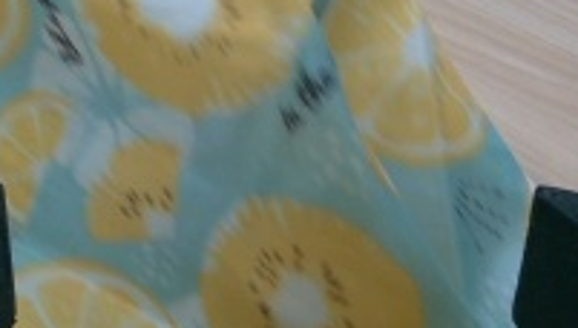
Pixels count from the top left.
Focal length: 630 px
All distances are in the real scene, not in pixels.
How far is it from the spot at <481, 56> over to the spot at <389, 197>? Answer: 214 mm.
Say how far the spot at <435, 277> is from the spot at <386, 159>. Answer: 34 mm.
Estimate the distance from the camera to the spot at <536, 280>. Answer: 97 mm.
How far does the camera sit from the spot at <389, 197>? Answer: 168 mm.
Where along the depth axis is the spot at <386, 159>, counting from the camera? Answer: 167 mm.
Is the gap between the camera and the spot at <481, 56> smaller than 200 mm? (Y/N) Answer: N.
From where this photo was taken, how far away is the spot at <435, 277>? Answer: 169 mm.
